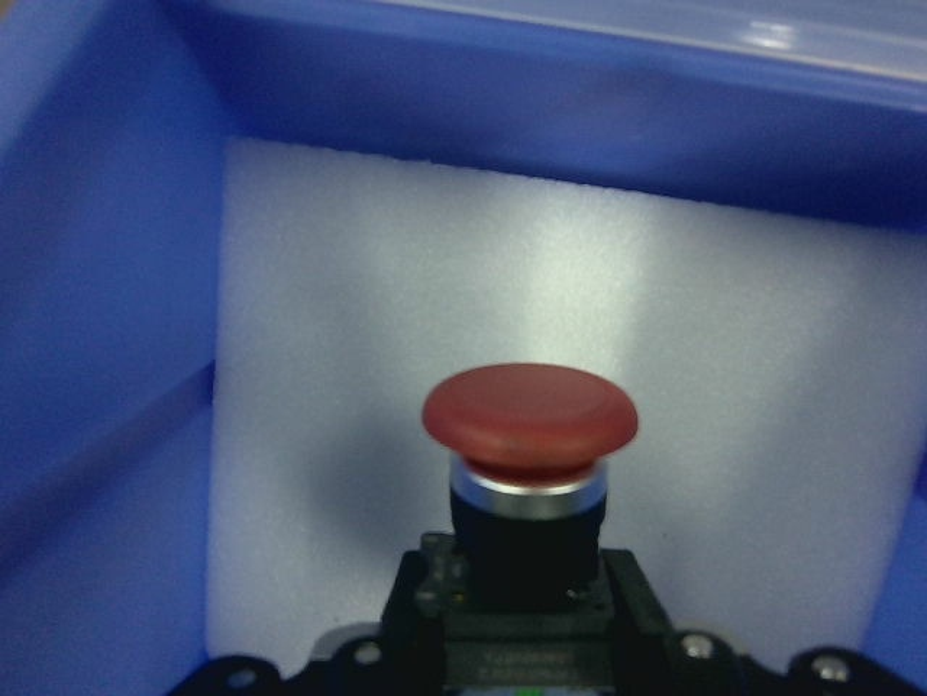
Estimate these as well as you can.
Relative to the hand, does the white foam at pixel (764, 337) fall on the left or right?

Aligning the TCP with the white foam at pixel (764, 337) requires a shift to the right.

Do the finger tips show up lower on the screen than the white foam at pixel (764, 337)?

Yes.

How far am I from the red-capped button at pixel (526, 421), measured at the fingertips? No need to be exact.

From the end effector fingertips to the red-capped button at pixel (526, 421) it is 0.05 meters.

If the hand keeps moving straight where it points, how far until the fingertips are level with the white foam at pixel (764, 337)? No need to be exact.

The fingertips would draw level with the white foam at pixel (764, 337) after a forward move of 0.01 meters.

